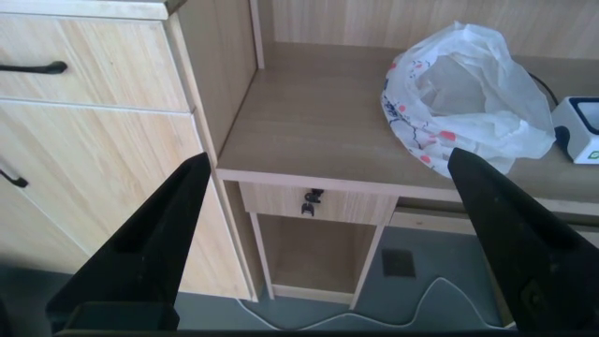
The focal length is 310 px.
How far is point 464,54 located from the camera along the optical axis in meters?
0.59

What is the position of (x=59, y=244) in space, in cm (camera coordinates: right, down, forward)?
(-63.8, 17.7, 80.2)

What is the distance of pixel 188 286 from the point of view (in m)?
0.91

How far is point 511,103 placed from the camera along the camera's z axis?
1.749 ft

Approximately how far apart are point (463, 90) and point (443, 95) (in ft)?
0.14

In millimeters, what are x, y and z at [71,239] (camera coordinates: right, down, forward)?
(-578, 155, 766)

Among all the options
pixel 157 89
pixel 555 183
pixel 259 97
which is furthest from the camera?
pixel 259 97

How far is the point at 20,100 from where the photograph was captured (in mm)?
439

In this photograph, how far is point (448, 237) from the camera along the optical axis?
114.8cm

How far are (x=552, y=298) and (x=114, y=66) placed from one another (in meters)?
0.46

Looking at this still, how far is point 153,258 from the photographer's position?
83mm

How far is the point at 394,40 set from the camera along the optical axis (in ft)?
2.40

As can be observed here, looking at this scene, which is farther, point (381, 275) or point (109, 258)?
point (381, 275)

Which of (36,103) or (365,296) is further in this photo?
(365,296)

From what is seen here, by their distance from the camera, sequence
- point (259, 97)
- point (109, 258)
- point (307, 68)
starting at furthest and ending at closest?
point (307, 68) → point (259, 97) → point (109, 258)

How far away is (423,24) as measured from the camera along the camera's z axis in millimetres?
698

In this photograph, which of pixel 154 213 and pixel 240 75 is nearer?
pixel 154 213

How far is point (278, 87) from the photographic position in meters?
0.64

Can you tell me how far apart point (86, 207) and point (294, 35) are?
607mm

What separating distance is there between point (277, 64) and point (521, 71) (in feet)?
1.57

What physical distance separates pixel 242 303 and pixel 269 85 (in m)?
0.71

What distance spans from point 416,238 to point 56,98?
110.5 centimetres

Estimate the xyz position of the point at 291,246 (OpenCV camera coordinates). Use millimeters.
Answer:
(-31, 224, 989)
